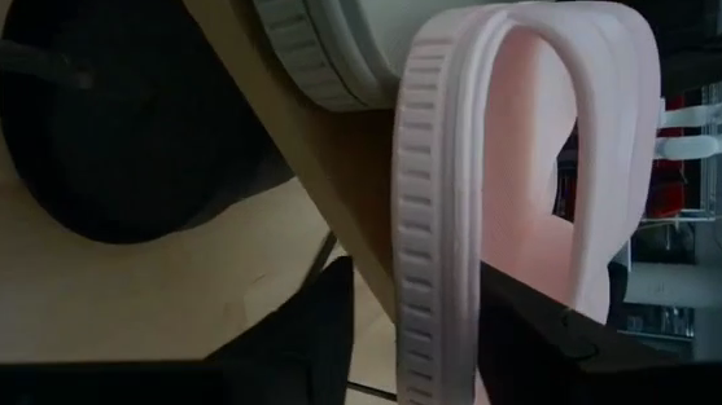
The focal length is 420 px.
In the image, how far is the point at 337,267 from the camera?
0.098 m

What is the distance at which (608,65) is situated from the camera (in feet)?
0.321

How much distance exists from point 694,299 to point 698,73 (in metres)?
3.958

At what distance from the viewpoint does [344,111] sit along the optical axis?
0.368 feet

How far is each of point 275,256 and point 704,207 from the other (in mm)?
4159

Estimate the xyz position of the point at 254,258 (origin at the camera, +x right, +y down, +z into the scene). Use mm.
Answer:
(-75, 40, 300)

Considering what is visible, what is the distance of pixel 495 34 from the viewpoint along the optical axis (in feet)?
0.259

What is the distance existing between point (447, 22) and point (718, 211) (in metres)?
4.310

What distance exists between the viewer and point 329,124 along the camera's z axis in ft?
0.364

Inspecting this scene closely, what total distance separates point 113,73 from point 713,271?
4409 millimetres

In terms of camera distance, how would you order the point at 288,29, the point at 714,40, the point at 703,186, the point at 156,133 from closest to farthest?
the point at 288,29 → the point at 156,133 → the point at 714,40 → the point at 703,186

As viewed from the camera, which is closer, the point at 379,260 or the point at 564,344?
the point at 564,344

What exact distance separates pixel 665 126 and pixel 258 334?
240.8 centimetres

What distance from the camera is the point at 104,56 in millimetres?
161

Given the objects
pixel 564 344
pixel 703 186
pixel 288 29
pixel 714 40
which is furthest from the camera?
pixel 703 186

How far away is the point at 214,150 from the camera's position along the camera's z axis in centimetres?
16.3

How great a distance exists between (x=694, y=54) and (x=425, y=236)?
54.5 centimetres

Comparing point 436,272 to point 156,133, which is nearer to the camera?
point 436,272

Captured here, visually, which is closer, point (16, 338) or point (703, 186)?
point (16, 338)

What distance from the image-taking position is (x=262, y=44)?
0.100 meters

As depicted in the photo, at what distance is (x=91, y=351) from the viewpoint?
20.6 centimetres

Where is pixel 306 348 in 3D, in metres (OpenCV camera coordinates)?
(-0.008, 0.022, 0.062)

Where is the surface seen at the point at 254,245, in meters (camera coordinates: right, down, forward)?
(-0.075, 0.031, 0.300)
